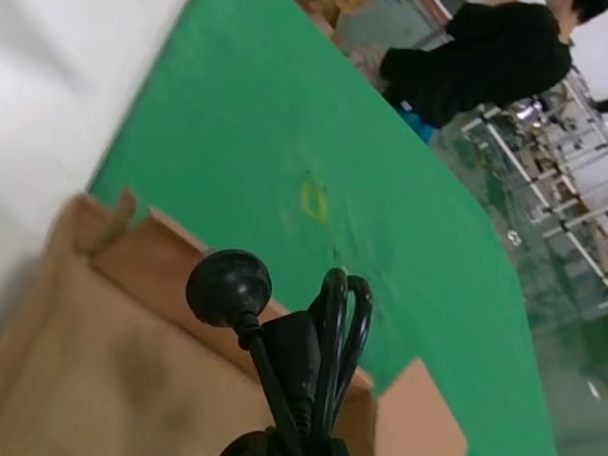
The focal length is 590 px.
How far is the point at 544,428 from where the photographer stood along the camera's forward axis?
66.2 cm

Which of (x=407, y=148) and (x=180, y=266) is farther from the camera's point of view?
(x=407, y=148)

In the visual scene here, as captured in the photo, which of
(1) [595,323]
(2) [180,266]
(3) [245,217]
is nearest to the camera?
(2) [180,266]

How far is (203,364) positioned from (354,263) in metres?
0.220

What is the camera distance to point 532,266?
392.1 centimetres

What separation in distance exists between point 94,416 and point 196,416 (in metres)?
0.061

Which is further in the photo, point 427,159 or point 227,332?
point 427,159

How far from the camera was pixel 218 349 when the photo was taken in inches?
13.00

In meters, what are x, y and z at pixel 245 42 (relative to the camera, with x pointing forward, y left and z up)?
(0.546, 0.055, 0.172)

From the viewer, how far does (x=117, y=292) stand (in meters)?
0.297

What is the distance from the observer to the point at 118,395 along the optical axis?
27.2cm

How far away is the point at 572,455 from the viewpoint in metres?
2.963

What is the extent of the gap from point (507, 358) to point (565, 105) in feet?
13.188

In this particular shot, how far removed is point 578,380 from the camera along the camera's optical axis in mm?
3537

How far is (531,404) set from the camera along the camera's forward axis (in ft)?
2.189

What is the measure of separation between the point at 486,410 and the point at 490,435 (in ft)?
0.082

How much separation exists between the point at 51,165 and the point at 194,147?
12.0 centimetres

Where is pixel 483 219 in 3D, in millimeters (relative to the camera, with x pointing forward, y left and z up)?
(853, -253, 12)

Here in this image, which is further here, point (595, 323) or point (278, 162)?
point (595, 323)

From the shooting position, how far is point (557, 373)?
3351 millimetres

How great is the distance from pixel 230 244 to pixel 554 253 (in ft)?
14.897

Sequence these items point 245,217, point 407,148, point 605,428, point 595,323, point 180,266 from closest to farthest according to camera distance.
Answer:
point 180,266 → point 245,217 → point 407,148 → point 605,428 → point 595,323

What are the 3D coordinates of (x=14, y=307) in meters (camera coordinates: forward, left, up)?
(0.258, 0.133, -0.036)
